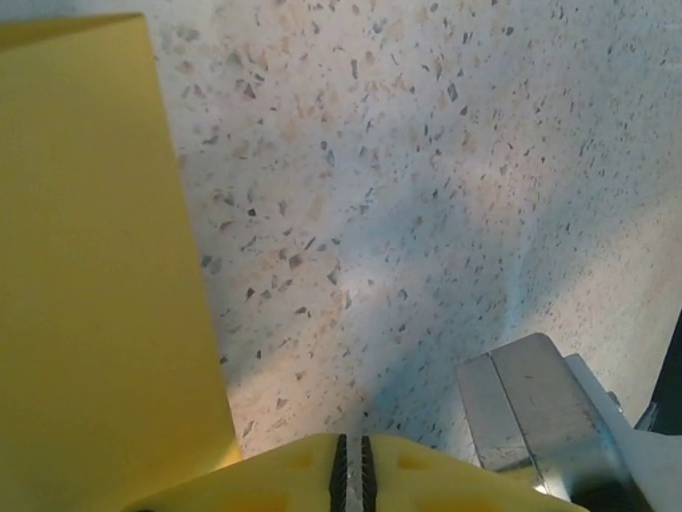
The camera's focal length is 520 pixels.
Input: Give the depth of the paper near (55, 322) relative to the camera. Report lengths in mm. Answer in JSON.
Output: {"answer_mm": 65}
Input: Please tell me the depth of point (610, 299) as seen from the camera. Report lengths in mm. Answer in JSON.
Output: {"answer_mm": 303}
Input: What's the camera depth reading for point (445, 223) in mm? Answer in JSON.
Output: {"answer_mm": 142}
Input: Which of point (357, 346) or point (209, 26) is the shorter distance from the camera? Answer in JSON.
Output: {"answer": "point (209, 26)"}
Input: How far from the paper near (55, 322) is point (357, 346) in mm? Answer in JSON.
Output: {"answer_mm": 77}
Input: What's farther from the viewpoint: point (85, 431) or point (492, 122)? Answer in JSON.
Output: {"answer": "point (492, 122)"}
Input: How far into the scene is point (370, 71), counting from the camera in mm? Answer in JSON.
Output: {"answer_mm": 105}
